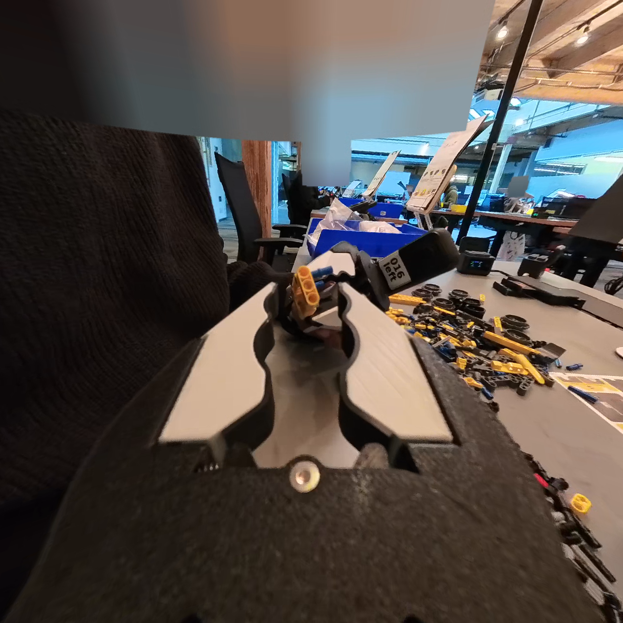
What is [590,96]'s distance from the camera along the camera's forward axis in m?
4.870

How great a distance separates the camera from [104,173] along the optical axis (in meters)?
0.178

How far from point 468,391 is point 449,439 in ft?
0.061

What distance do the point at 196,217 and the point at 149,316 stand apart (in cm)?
12.0

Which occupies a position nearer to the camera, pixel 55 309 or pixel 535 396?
pixel 55 309

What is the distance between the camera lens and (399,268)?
0.968 feet

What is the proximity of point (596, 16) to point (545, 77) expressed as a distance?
4.808 feet

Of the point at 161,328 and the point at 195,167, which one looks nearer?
the point at 161,328

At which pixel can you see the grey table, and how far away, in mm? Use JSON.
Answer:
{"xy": [539, 421], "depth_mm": 243}

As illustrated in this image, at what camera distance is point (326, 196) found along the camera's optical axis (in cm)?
238.4

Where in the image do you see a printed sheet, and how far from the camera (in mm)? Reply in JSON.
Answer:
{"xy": [594, 390], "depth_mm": 290}

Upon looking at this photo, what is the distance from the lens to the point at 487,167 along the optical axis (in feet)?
4.884

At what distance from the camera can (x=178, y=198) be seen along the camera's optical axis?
260 mm

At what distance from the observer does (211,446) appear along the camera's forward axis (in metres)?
0.062

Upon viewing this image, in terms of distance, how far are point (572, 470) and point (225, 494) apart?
0.278m

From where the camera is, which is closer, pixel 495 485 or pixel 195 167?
pixel 495 485

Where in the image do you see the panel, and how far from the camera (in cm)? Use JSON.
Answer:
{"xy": [305, 293], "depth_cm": 14.3}

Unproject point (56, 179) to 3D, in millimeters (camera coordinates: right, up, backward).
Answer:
(-145, 75, -149)

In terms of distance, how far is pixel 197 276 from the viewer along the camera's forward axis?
0.873 ft

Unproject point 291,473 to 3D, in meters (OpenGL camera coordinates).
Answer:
(-0.004, -0.033, -0.053)
